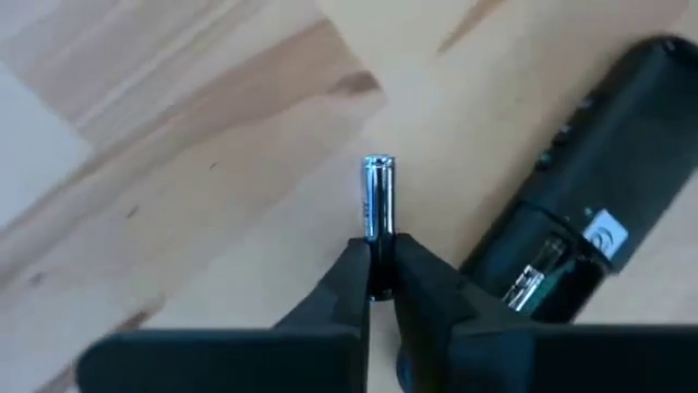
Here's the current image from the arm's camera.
(1) Would a rightward swipe starting at the battery located at [378, 202], as seen by the camera, head toward the remote? Answer in JSON.
Solution: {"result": "yes"}
(2) If the two vertical halves of the frame changed places, would the remote be found to the right of the centre line? Answer in JSON.
Solution: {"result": "no"}
